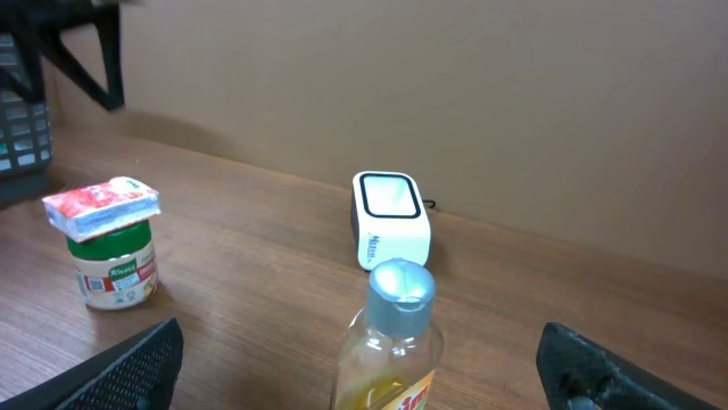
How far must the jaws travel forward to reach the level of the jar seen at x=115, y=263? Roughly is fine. Looks like 20 cm.
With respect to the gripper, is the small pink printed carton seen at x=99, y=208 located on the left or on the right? Easy: left.
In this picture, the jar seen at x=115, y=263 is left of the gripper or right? From what I can see, left.
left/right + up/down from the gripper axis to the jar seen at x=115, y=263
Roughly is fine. The sideways and vertical offset from the gripper's axis to the jar seen at x=115, y=263 is 22 cm to the left and 11 cm down.
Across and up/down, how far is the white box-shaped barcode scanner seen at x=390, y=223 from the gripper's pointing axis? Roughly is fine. It's 3 cm to the right and 13 cm down in the gripper's frame.
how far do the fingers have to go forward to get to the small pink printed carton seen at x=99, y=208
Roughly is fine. Approx. 20 cm.
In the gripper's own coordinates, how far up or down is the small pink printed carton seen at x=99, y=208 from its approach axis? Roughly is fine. The up/down offset of the small pink printed carton seen at x=99, y=208 from the tool axis, in the gripper's own frame, is 6 cm down.
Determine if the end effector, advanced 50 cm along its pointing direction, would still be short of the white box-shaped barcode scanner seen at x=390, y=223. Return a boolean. False
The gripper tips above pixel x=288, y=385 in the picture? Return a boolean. True.
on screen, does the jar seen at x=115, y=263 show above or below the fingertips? In the image, the jar seen at x=115, y=263 is above the fingertips.
